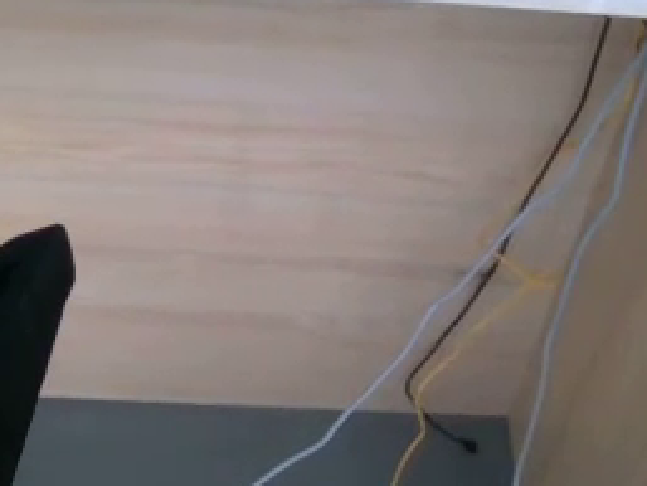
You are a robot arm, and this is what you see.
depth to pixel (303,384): 124.7 centimeters
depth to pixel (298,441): 123.3 centimeters
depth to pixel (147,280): 110.5 centimeters
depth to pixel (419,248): 105.2 centimeters
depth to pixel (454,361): 119.2 centimeters
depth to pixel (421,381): 122.9 centimeters
